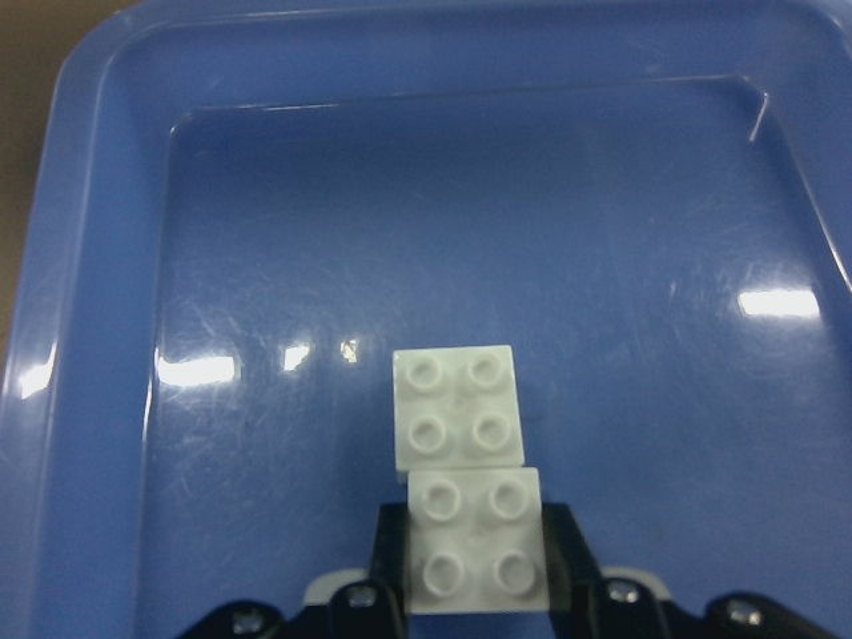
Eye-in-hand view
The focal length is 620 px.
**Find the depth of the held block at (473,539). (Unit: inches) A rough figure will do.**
About 6 in.

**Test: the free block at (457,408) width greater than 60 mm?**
No.

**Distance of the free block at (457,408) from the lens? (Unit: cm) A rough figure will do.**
About 16 cm.

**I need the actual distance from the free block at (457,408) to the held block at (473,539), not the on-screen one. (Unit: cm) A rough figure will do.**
About 3 cm.

